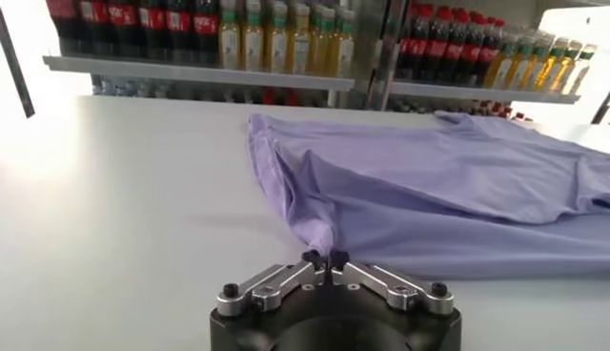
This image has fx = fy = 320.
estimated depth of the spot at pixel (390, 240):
0.27 meters.
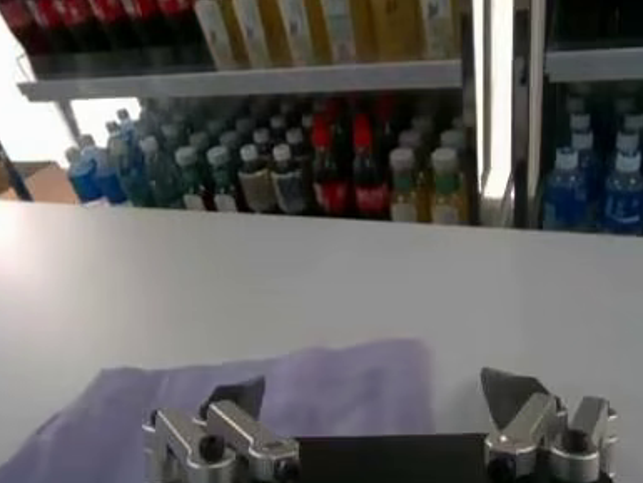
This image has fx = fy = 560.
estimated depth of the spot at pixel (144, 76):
0.99 meters.
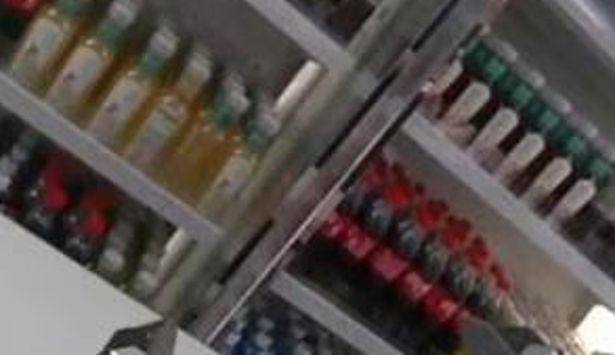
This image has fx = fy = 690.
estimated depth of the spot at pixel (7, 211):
1.08 meters.
